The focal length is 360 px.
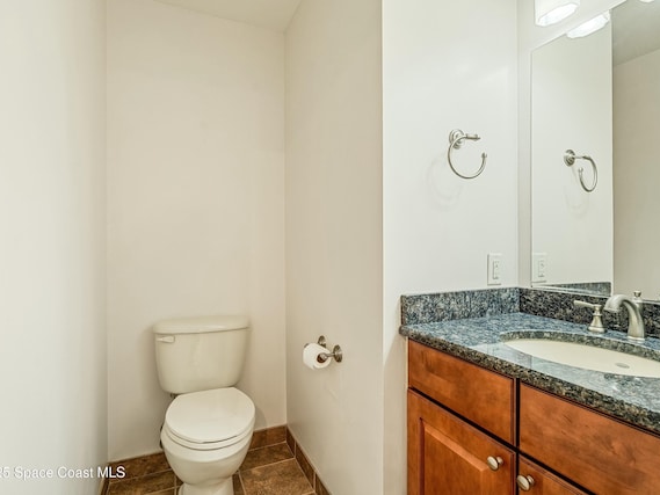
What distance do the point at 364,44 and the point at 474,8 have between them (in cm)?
49

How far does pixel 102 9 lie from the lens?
1.77 meters

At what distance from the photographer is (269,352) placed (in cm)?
219

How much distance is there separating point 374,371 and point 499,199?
33.5 inches

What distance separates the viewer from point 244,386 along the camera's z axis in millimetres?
2123

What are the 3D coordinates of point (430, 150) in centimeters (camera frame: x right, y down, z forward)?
(37, -35, 129)

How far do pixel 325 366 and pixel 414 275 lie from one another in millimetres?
606

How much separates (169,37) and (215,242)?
1148mm

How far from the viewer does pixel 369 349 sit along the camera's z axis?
1280 mm

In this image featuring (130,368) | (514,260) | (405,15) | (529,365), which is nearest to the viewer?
(529,365)

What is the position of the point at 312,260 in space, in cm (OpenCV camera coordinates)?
(-9, 6, 180)

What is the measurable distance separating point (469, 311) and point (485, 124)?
74 centimetres

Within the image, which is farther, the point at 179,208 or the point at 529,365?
the point at 179,208

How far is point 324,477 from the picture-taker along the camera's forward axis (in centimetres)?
164

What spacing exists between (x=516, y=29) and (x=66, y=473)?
2.31 m

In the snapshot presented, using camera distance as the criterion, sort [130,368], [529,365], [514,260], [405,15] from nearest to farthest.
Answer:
[529,365] → [405,15] → [514,260] → [130,368]

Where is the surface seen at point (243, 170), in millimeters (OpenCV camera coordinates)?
(-512, -453, 2127)

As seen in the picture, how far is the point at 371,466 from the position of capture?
49.4 inches

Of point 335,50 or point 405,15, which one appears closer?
point 405,15

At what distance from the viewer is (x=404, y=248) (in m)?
1.23

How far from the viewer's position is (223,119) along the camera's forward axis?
2.08m

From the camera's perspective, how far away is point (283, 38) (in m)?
2.23

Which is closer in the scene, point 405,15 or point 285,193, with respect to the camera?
point 405,15
